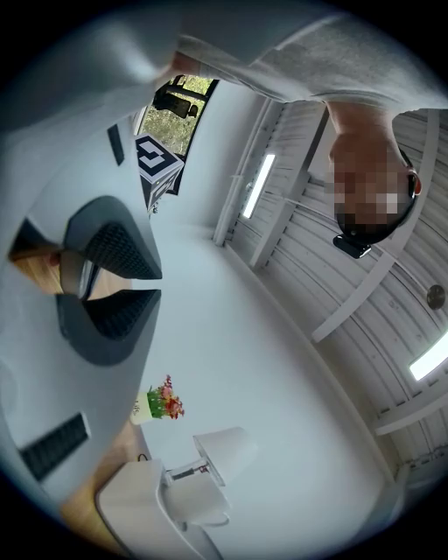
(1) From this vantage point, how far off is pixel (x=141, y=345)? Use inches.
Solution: 2.6 inches
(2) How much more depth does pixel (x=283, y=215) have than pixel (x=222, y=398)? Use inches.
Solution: 45.8 inches
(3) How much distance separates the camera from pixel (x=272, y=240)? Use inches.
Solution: 87.8 inches
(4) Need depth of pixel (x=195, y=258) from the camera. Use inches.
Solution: 91.9 inches
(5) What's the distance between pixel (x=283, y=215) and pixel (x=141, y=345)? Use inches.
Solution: 97.6 inches
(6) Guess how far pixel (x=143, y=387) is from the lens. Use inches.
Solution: 27.1 inches
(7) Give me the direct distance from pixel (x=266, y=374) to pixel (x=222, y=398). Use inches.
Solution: 18.7 inches
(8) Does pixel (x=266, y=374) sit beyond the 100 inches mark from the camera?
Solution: no
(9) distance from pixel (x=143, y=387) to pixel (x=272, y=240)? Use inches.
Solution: 101.7 inches
